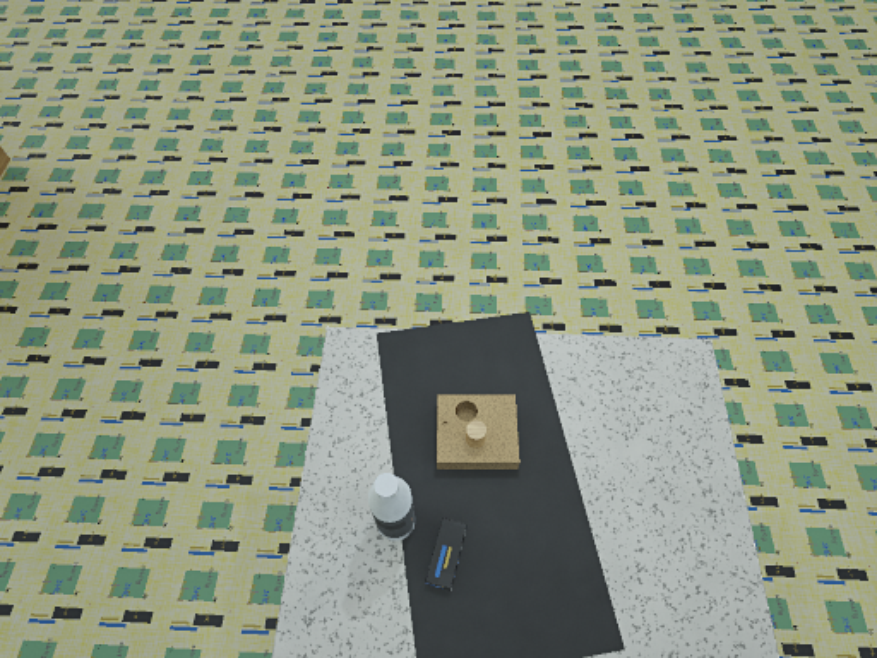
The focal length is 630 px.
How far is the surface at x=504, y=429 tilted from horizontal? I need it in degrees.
0 degrees

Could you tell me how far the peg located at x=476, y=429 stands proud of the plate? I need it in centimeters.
3.5 centimetres

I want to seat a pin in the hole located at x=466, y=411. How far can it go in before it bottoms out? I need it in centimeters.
2.8 centimetres

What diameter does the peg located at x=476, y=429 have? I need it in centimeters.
2.9 centimetres

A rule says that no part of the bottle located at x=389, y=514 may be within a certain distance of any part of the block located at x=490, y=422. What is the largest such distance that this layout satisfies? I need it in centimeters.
6.9 centimetres

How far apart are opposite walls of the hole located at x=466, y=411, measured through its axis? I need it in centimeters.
3.4 centimetres

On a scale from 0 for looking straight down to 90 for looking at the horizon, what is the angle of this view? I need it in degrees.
32 degrees

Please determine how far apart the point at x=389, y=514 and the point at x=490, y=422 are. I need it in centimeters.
23.3 centimetres

